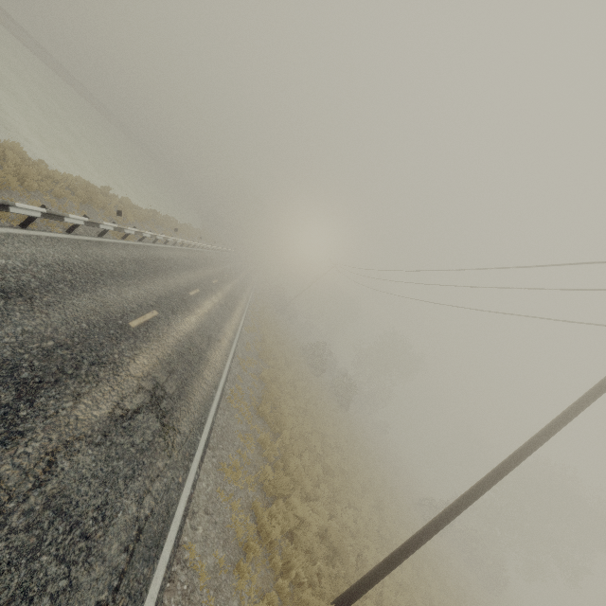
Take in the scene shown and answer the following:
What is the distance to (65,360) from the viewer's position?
6.04 metres

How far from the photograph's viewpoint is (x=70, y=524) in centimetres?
414

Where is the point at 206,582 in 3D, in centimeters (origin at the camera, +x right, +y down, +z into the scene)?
(-174, 506, 548)

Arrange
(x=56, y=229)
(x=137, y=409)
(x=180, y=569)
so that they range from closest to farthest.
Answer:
(x=180, y=569), (x=137, y=409), (x=56, y=229)

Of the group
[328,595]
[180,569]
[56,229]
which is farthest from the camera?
[56,229]

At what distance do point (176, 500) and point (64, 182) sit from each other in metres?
15.3

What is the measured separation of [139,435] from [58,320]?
10.2ft

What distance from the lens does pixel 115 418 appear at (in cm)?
608

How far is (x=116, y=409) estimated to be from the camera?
6.25 m

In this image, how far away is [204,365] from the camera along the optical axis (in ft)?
37.7

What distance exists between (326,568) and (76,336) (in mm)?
9110

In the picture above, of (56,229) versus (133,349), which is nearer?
(133,349)

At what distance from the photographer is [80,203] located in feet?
44.1

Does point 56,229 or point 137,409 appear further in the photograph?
point 56,229

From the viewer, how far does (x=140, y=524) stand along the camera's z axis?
197 inches

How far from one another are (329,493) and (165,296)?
35.8ft

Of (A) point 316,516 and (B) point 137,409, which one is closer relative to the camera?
(B) point 137,409

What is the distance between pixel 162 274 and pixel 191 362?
6.22 m

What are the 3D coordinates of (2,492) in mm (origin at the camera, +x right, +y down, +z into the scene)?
(-3719, 2348, 3748)

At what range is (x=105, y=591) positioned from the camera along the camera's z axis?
156 inches

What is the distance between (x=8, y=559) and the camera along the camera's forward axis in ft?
11.1
